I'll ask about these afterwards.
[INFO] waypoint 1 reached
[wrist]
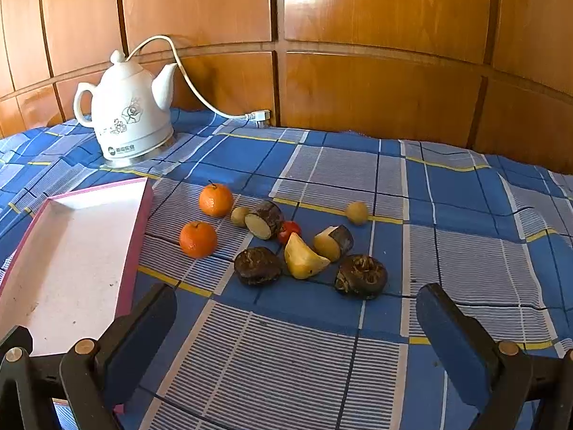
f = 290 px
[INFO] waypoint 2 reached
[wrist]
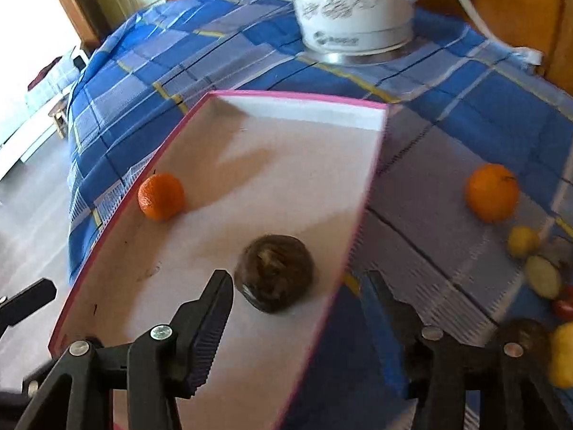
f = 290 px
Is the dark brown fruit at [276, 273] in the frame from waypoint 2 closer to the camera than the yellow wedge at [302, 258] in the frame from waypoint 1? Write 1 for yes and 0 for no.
1
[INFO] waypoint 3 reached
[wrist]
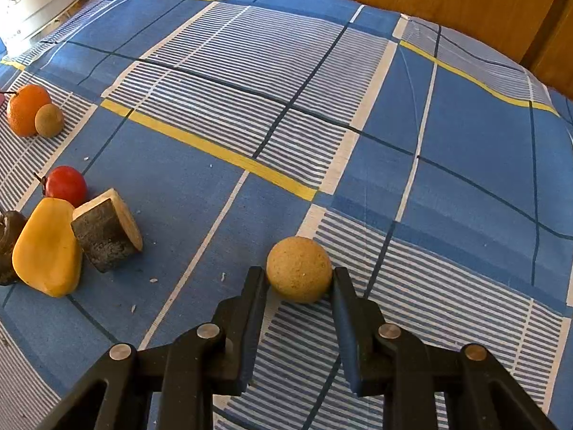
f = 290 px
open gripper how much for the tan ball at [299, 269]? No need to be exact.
3 cm
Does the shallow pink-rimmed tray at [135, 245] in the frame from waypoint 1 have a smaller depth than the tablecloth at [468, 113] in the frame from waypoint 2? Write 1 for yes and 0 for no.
0
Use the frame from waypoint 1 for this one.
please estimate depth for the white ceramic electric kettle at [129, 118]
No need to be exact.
41 cm
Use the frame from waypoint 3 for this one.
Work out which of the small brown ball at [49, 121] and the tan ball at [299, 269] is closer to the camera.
the tan ball
